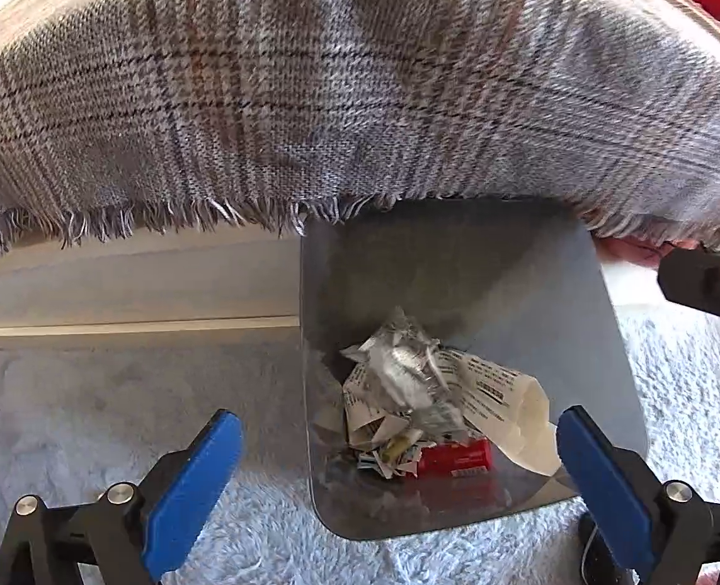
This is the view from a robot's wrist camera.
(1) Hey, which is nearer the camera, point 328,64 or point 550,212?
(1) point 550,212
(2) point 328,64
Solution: 2
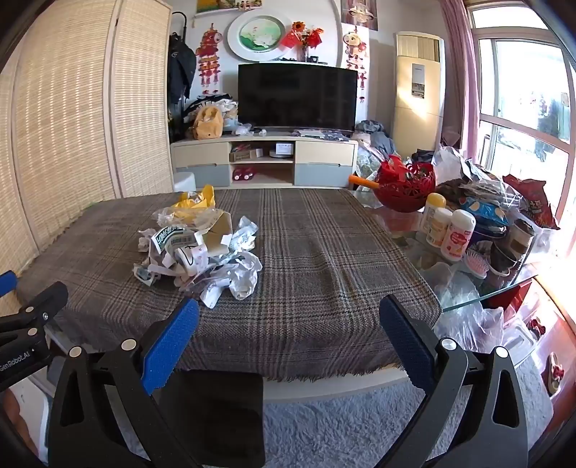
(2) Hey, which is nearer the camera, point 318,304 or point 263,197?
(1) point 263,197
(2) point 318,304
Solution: 2
